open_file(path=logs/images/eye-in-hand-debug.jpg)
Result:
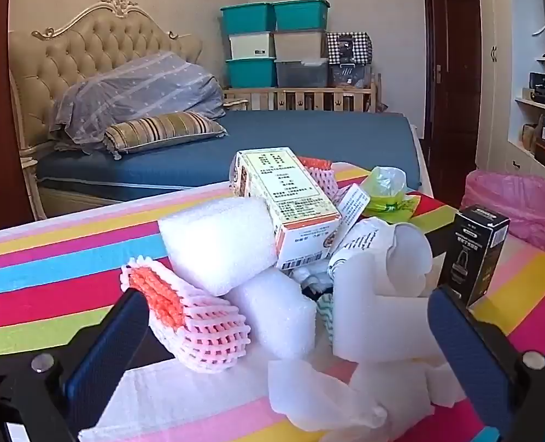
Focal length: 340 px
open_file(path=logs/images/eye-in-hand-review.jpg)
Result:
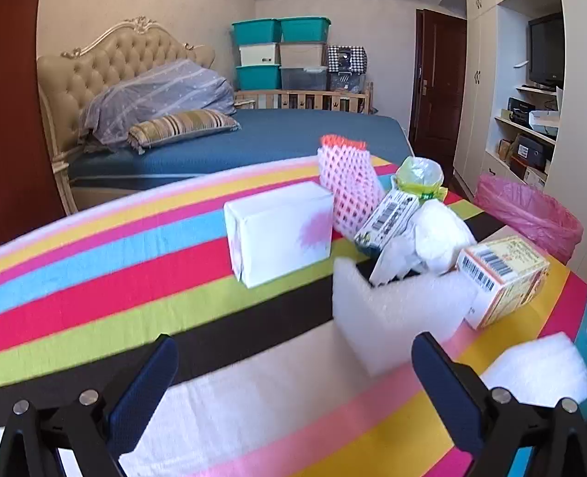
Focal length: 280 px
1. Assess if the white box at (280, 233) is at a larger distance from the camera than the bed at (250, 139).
no
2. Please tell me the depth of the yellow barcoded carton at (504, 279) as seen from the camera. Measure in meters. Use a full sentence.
From the lens, the yellow barcoded carton at (504, 279) is about 0.17m away.
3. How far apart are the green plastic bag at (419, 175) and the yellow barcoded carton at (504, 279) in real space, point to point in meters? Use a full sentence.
From the green plastic bag at (419, 175) to the yellow barcoded carton at (504, 279) it is 0.20m.
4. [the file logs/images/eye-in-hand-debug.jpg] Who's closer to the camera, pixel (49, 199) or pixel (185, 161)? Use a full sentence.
Looking at pixel (49, 199) and pixel (185, 161), what sits nearer the lens is pixel (185, 161).
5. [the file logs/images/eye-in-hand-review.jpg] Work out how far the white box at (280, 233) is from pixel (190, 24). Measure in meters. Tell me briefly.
Straight-line distance, the white box at (280, 233) to pixel (190, 24): 3.16m.
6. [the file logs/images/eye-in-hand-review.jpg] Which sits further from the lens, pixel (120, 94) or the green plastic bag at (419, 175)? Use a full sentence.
Between pixel (120, 94) and the green plastic bag at (419, 175), the one that lies farther from the camera is pixel (120, 94).
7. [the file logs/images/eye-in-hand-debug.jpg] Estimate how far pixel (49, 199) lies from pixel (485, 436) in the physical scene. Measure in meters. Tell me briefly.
Pixel (485, 436) and pixel (49, 199) sit about 2.01m from each other.
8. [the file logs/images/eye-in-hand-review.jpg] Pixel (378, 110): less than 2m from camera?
no
